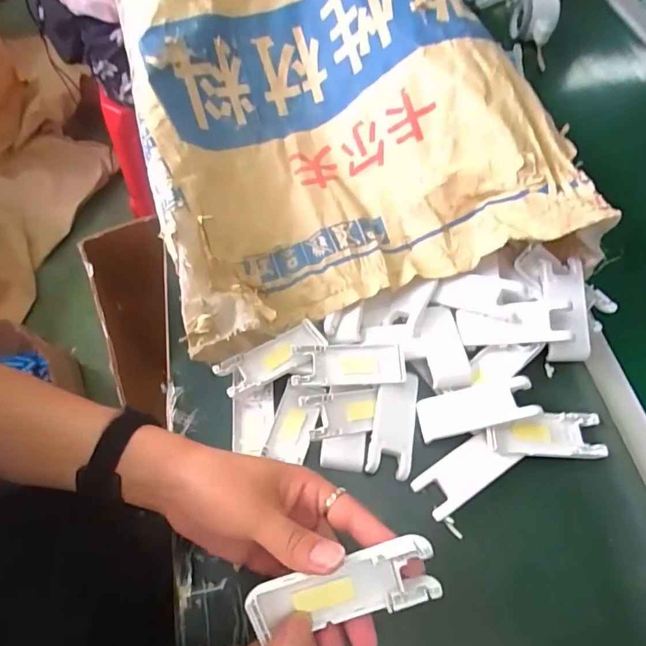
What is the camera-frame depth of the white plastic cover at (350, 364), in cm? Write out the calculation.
Edge pixels: (293, 376), (406, 376)
True size parallel to the image plane ≈ 10.4 cm
Apparent size = 406 - 293 = 113 px
Focal length ≈ 460 px
Depth = focal length × true size / apparent size = 460 × 10.4 / 113 = 42.3 cm
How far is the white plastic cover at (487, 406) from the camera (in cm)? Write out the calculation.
Edge pixels: (417, 418), (530, 386)
True size parallel to the image plane ≈ 10.5 cm
Apparent size = √((530 - 417)² + (418 - 386)²) = 117 px
Depth = focal length × true size / apparent size = 460 × 10.5 / 117 = 41.3 cm
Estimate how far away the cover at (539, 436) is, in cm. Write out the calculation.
Edge pixels: (487, 442), (607, 447)
True size parallel to the image plane ≈ 10.6 cm
Apparent size = √((607 - 487)² + (447 - 442)²) = 120 px
Depth = focal length × true size / apparent size = 460 × 10.6 / 120 = 40.6 cm
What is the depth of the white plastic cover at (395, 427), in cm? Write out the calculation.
Edge pixels: (412, 373), (397, 479)
True size parallel to the image plane ≈ 9.7 cm
Apparent size = √((412 - 397)² + (479 - 373)²) = 107 px
Depth = focal length × true size / apparent size = 460 × 9.7 / 107 = 41.7 cm
